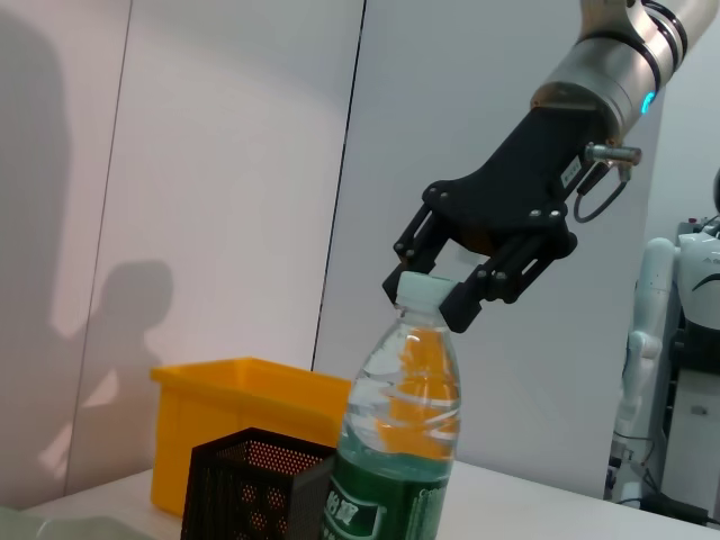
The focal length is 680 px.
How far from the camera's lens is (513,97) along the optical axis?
2.896 ft

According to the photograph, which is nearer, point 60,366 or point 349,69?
point 60,366

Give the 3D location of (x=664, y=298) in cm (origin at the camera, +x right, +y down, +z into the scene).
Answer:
(101.5, 8.3, 225.2)

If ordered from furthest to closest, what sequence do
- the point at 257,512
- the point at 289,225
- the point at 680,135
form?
the point at 680,135
the point at 289,225
the point at 257,512

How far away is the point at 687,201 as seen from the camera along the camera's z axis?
2558mm

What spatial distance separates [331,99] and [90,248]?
0.431 metres

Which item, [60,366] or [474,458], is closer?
[60,366]

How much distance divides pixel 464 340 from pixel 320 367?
0.212 m

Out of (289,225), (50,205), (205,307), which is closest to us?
(50,205)

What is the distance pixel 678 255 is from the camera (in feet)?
7.378

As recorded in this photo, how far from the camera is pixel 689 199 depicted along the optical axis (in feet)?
8.388

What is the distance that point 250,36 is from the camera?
749 millimetres

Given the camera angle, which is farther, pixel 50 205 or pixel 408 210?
pixel 408 210

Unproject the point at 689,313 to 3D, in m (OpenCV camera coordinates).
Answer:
(1.096, 0.131, 2.256)

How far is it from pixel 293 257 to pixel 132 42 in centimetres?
35.8

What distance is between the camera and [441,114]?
91.7cm

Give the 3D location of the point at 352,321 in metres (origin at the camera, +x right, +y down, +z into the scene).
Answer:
(0.000, 0.067, 0.956)

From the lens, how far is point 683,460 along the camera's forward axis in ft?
7.746

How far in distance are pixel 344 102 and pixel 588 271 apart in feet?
1.300

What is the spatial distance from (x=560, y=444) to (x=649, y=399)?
1.719m

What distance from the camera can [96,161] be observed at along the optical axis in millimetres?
592

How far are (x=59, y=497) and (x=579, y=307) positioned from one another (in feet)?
1.991

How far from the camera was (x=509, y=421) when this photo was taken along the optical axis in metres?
0.872
